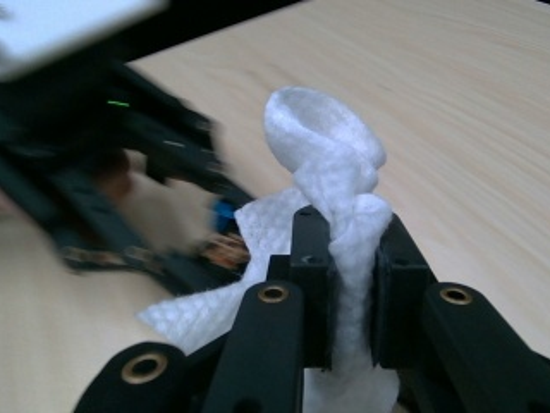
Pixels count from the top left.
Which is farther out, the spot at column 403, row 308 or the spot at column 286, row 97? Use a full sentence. Comparing how far the spot at column 403, row 308 and the spot at column 286, row 97 are from the camera, the farther is the spot at column 286, row 97.
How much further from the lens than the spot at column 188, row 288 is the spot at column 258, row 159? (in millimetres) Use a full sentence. The depth offset of the spot at column 258, row 159 relative to the spot at column 188, row 288 is 132 mm.
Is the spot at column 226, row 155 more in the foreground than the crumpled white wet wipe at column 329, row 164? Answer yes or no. no
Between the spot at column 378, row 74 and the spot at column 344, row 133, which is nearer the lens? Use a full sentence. Of the spot at column 378, row 74 and the spot at column 344, row 133, the one nearer the lens is the spot at column 344, row 133.
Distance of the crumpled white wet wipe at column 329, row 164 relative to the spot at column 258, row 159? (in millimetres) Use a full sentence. The distance of the spot at column 258, row 159 from the crumpled white wet wipe at column 329, row 164 is about 201 mm.
